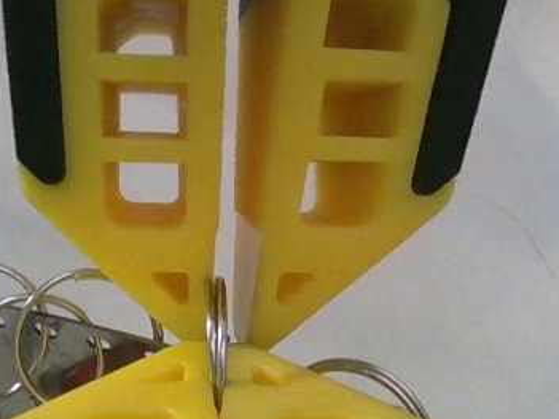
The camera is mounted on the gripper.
Measured from the camera, the surface at 469,212 is 36.3 centimetres away.
Seen from the camera, the surface at 182,348 lies at a depth of 8.9 centimetres.
From where the picture was taken, the surface at 367,117 is about 8.3 centimetres away.
Looking through the camera, the surface at 457,330 is about 29.9 centimetres away.
